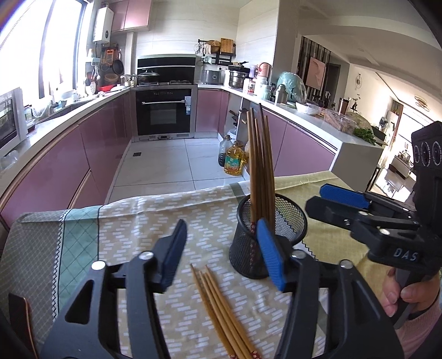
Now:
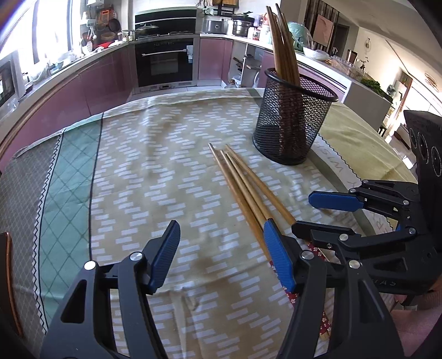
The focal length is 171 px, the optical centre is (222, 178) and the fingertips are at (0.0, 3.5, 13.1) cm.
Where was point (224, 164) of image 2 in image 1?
[201, 284]
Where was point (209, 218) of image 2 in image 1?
[189, 326]
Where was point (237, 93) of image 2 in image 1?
[221, 193]
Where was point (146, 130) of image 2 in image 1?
[137, 242]
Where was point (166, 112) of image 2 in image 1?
[154, 222]
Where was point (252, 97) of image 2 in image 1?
[235, 197]
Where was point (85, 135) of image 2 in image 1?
[84, 231]
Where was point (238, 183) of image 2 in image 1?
[211, 302]
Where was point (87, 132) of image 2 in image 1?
[86, 229]
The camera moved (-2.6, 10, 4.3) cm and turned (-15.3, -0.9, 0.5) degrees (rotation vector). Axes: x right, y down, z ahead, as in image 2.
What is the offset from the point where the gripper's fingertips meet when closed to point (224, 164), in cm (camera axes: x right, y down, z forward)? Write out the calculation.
Same point in image 1: (201, 284)
Lens distortion: too large to triangulate
Depth by eye ~ 18.6 cm
Right of the camera = (x - centre x) * depth / focal length = (224 - 222) * 18.6 / 171 = 0.2 cm
Down from the camera = (y - centre y) * depth / focal length = (164 - 178) * 18.6 / 171 = -1.5 cm
Offset = (right, down, depth) - fingertips = (0.2, -1.5, 18.6) - (0.0, 3.5, 13.1) = (0.2, -5.0, 5.5) cm
Would closing now pinch that exact spot? no
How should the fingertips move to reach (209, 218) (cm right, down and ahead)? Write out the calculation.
Same point in image 1: (189, 326)
Lens distortion: too large to triangulate
Depth by eye ~ 14.4 cm
Right of the camera = (x - centre x) * depth / focal length = (209 - 222) * 14.4 / 171 = -1.1 cm
Down from the camera = (y - centre y) * depth / focal length = (218 - 178) * 14.4 / 171 = 3.4 cm
Offset = (right, down, depth) - fingertips = (-1.1, 3.4, 14.4) - (0.0, 3.5, 13.1) = (-1.1, -0.1, 1.3) cm
Would closing now pinch that exact spot? maybe
